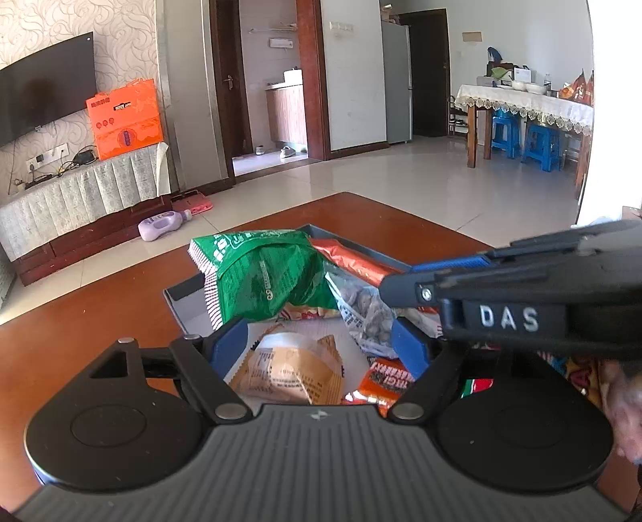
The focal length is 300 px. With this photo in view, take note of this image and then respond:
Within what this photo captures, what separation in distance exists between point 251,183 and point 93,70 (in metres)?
1.559

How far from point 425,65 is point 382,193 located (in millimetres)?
3392

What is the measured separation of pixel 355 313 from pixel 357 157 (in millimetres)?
2864

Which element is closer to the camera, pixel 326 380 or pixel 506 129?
pixel 326 380

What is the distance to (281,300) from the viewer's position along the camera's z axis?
0.677 ft

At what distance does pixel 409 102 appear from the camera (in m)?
3.277

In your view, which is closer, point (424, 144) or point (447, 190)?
point (447, 190)

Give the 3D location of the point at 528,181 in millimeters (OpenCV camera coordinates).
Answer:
(1851, -612, 2107)

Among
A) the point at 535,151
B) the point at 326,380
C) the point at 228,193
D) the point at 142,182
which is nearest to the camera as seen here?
the point at 326,380

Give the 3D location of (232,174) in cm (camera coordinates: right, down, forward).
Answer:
(-69.4, -61.2, 226.5)

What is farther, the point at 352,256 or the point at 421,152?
the point at 421,152

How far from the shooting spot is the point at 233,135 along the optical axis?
341.6 cm

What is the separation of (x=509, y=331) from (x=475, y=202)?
1.880 meters

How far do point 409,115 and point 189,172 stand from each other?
8.924ft

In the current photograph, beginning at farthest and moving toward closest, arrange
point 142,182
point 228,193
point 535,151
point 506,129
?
point 506,129, point 535,151, point 228,193, point 142,182

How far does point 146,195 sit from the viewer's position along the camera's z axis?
1.526 meters

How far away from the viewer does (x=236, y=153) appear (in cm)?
352.8

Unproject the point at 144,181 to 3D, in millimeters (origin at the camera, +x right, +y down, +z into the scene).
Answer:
(-1018, -400, 1487)

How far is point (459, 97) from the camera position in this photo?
7.048ft

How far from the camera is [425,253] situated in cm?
34.1

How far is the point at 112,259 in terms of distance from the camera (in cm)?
138.1

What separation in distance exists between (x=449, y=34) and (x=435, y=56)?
1.510 ft

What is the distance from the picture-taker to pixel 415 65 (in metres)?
3.901
